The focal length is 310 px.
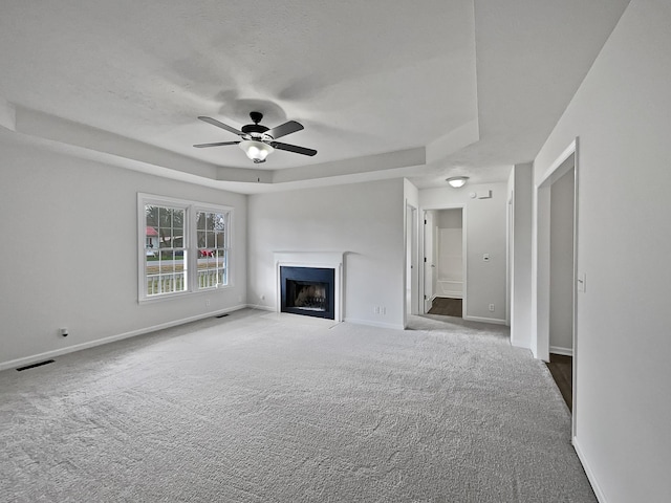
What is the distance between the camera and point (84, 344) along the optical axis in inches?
160

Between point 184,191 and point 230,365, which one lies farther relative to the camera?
point 184,191

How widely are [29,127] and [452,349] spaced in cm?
538

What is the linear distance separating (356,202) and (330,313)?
2073 millimetres

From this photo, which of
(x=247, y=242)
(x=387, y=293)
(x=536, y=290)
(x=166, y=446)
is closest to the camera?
(x=166, y=446)

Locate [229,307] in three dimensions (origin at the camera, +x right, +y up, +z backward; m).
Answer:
(-2.20, -1.16, -6.32)

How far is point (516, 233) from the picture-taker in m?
4.16

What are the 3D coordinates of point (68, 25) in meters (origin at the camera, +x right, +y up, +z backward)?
(-1.66, 1.40, -1.90)

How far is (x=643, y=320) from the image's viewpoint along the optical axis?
50.8 inches

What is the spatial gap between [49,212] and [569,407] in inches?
232

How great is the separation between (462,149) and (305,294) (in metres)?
3.97

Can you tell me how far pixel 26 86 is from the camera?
102 inches

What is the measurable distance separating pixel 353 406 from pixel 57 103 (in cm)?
393

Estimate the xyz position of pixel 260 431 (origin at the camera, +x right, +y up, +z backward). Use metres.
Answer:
(-0.56, -1.34, -2.29)

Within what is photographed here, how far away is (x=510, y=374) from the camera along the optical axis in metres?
3.27

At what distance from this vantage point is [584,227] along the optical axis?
1.99 metres

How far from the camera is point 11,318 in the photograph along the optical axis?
3.46m

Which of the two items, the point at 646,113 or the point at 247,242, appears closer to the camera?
the point at 646,113

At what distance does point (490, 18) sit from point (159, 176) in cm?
494

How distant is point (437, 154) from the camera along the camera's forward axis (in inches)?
156

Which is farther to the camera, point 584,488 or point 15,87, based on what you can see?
point 15,87

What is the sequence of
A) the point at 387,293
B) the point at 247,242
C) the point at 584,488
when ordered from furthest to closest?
1. the point at 247,242
2. the point at 387,293
3. the point at 584,488

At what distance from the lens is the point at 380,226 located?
17.0 ft
